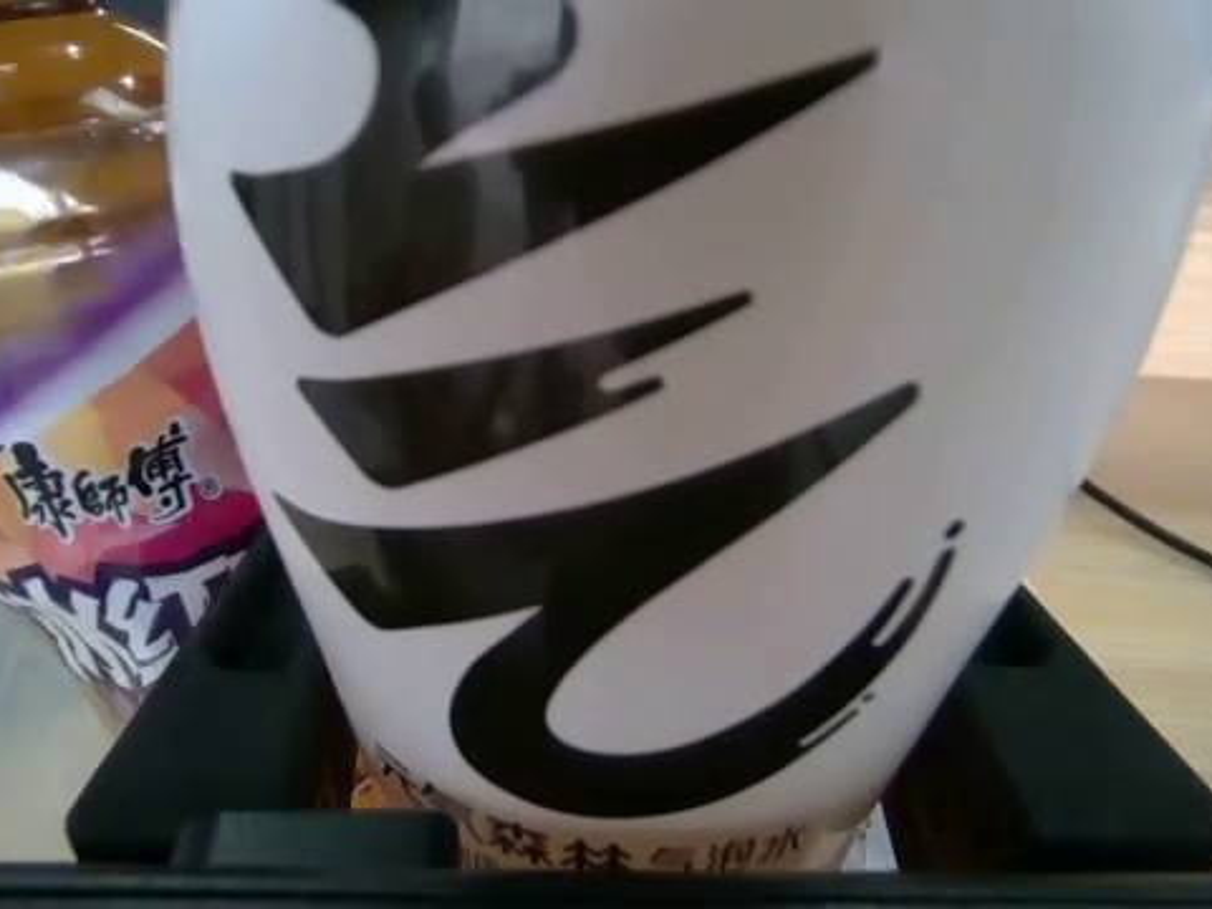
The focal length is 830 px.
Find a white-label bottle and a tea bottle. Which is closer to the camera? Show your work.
White-label bottle: at (695, 380), depth ≈ 5.0 cm
Tea bottle: at (13, 380), depth ≈ 9.0 cm
Comparison: 5.0 < 9.0
Closer: white-label bottle
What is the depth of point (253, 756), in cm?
7.1
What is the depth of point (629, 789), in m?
0.071
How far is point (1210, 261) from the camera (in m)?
0.394
